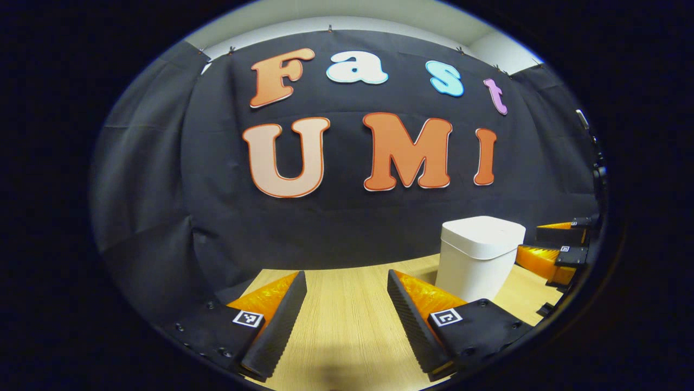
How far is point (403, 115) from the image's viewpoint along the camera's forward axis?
18.45 inches

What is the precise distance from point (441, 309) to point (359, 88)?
597 mm

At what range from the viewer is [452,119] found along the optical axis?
46.3cm

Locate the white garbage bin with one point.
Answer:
(477,260)

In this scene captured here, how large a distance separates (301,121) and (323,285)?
0.632 metres

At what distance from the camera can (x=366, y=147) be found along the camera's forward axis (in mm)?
510

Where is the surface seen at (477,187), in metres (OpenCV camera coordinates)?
(0.531, -0.055, 0.554)

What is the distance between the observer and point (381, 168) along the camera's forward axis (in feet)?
1.723

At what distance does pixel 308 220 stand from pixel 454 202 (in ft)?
1.807

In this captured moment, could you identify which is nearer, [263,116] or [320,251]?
[263,116]

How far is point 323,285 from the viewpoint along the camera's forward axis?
558 millimetres

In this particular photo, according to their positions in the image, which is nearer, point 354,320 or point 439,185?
point 354,320

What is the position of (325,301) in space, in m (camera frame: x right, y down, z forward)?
(-0.068, 0.369, 0.462)

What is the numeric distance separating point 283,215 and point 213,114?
1.671 ft

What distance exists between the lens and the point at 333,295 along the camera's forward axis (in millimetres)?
496

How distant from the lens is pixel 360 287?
0.541 metres

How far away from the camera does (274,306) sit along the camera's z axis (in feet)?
0.266
